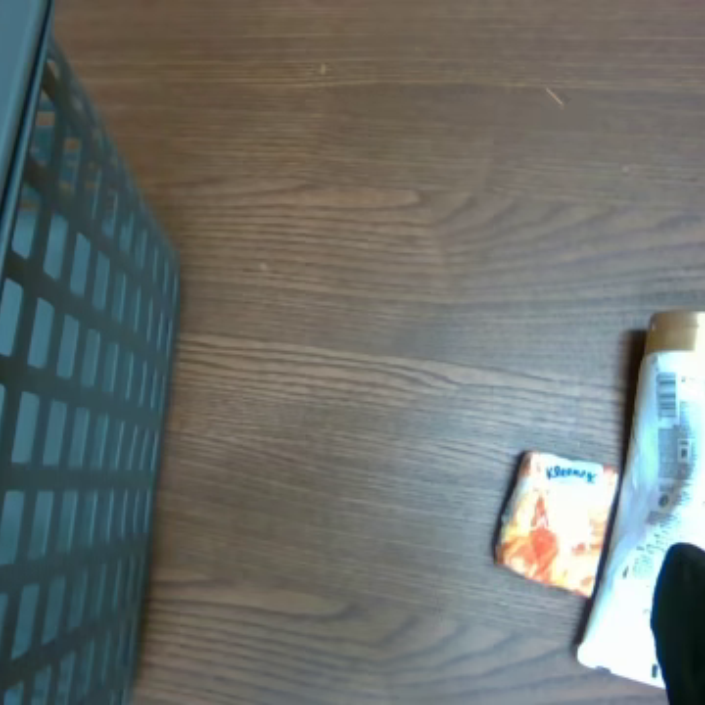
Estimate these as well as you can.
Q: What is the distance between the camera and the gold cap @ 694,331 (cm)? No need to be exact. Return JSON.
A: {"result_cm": 36}
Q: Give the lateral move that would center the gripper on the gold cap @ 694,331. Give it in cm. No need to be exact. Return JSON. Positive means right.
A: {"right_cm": 22}
